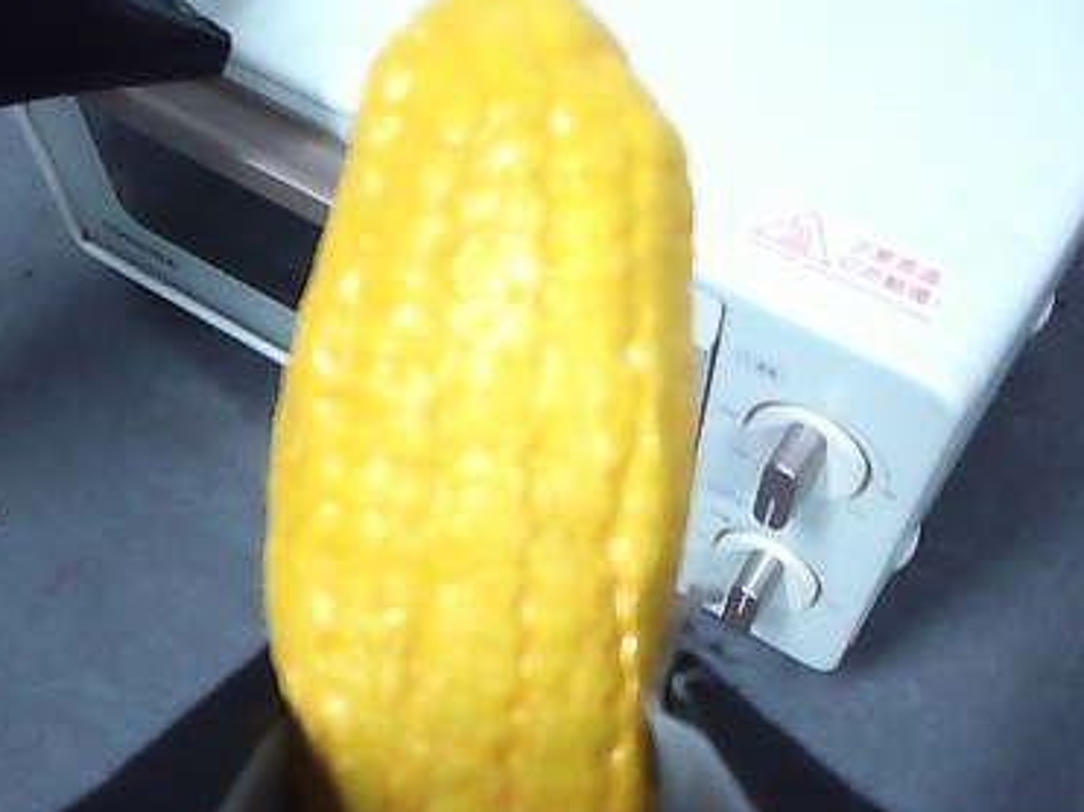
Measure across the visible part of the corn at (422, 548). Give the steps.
Real span ≈ 3.4 cm
Edge pixels: (266, 541), (680, 560)
Span in pixels = √((680 − 266)² + (560 − 541)²) = 414 px
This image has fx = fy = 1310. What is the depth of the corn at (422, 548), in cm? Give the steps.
Depth = focal length × real span / span in pixels = 1310 × 3.4 / 414 = 10.8 cm
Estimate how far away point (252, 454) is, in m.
0.555
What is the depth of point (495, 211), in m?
0.105
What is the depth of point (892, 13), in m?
0.392
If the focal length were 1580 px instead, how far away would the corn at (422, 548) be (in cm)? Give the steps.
Depth = focal length × real span / span in pixels = 1580 × 3.4 / 414 = 13.0 cm
